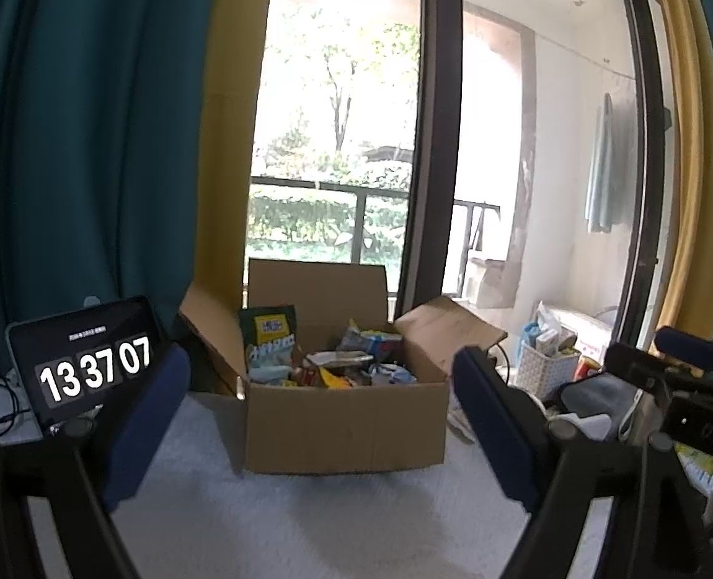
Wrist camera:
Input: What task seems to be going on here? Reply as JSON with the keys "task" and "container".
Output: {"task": "picking or packing assorted packaged items", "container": "open cardboard box"}
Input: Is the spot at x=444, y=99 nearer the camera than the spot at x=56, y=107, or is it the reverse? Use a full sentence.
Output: Out of the spot at x=444, y=99 and the spot at x=56, y=107, closest to the camera is the spot at x=56, y=107.
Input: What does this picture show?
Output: An open cardboard box full of assorted packaged items sits on a pale surface in front of a glass door with teal and yellow curtains, with a digital clock display to its left and dark robotic gripper parts in the foreground.
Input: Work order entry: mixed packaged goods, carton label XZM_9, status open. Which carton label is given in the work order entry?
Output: The carton label given is XZM_9.
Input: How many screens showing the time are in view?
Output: Just one
